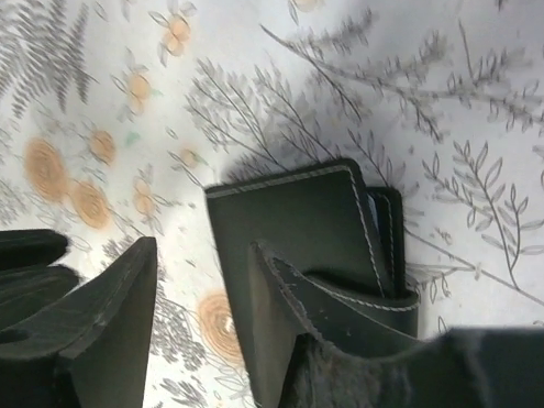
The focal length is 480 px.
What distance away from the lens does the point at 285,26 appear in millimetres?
179

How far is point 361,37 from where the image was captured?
16.8cm

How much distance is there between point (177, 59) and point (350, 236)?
0.106m

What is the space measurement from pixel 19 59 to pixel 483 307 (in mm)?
260

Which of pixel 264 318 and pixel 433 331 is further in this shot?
pixel 433 331

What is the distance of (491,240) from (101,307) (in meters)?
0.135

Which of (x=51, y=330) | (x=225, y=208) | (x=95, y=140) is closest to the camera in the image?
(x=51, y=330)

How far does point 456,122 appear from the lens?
16.4 cm

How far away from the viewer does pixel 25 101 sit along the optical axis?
10.33 inches

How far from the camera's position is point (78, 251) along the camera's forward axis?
0.282 m

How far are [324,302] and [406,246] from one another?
0.099 meters

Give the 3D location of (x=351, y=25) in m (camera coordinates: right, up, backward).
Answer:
(0.027, 0.062, -0.169)

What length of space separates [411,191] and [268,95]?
0.065m

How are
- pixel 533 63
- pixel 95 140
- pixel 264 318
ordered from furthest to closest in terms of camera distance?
pixel 95 140 > pixel 533 63 > pixel 264 318

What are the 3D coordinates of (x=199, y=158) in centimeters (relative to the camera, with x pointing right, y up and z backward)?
(-3.4, 2.1, -21.7)

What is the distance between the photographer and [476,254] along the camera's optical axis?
0.573 ft

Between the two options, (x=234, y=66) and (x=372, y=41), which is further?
(x=234, y=66)

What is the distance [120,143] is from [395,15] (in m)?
0.144

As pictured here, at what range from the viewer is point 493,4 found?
14.9 cm

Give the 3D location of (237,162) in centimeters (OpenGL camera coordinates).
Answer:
(-1.5, 1.8, -20.8)

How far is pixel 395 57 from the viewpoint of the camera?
0.544 ft

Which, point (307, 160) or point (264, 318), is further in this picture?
point (307, 160)

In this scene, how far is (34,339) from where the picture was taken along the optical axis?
6.6 centimetres
